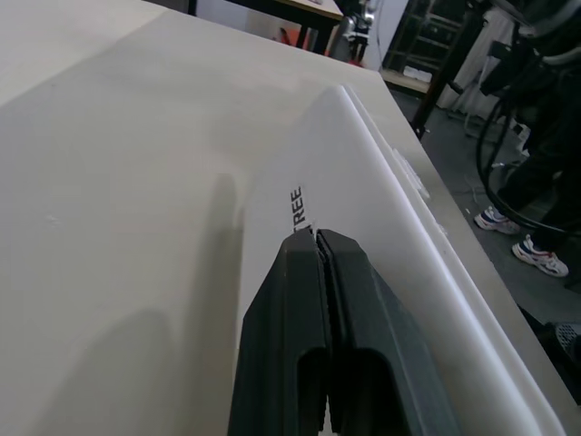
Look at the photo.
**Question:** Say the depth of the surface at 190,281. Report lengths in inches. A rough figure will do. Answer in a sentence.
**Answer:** Seen from the camera, the surface at 190,281 lies at a depth of 8 inches.

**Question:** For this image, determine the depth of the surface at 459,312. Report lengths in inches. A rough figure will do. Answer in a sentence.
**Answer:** The camera is separated from the surface at 459,312 by 3 inches.

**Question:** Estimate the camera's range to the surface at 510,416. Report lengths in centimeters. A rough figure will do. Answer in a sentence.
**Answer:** From the lens, the surface at 510,416 is about 7 centimeters away.

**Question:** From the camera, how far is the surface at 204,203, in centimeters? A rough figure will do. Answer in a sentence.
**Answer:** The depth of the surface at 204,203 is 25 centimeters.

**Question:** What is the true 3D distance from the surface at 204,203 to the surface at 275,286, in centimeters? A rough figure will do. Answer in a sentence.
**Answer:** The distance from the surface at 204,203 to the surface at 275,286 is 19 centimeters.

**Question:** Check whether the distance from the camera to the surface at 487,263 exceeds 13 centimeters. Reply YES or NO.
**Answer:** YES

